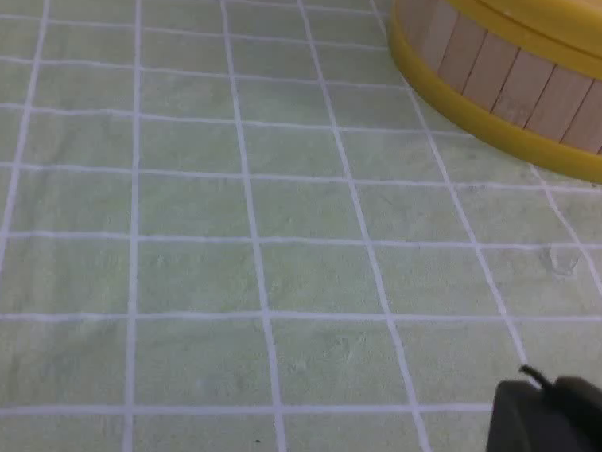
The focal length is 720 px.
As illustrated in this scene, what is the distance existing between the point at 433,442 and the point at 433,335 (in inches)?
1.80

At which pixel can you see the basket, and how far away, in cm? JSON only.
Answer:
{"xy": [553, 103], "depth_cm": 34.3}

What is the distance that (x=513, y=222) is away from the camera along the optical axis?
32.6 cm

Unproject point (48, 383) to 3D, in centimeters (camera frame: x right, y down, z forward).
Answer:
(-8.0, 5.0, 22.2)

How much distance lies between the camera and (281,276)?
0.275 meters

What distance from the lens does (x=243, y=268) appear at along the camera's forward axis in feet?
0.899

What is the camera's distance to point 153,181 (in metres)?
0.299

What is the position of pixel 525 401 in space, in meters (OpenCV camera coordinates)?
(0.033, 0.026, 0.107)

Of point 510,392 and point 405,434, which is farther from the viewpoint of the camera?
point 405,434

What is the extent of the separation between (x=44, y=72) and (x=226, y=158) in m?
0.101

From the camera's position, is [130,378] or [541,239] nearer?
[130,378]

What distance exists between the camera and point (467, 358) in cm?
26.5

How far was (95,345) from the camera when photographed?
236 mm

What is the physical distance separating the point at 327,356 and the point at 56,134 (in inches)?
6.10

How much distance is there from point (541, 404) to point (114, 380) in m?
0.157

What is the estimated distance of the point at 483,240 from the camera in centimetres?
31.3

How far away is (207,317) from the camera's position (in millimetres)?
254

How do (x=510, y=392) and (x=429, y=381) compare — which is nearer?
(x=510, y=392)
